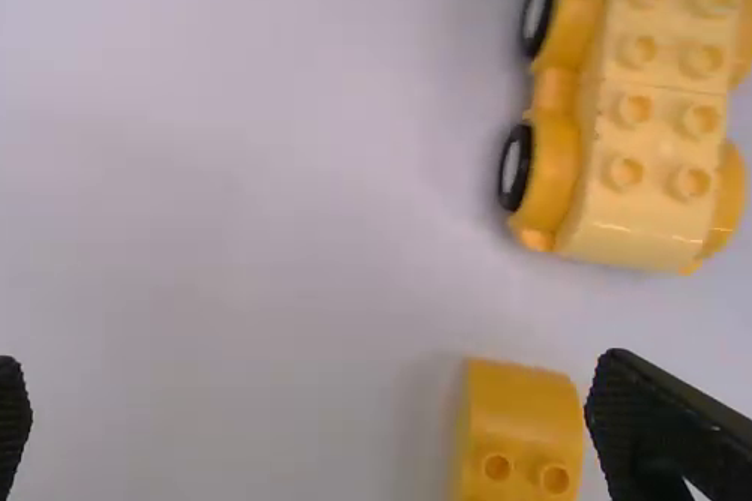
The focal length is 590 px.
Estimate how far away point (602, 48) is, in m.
0.154
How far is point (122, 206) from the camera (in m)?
0.200
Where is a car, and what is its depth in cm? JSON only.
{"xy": [647, 101], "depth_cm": 14.9}
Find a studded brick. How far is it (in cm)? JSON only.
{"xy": [518, 446], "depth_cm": 16.3}
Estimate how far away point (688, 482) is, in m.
0.074
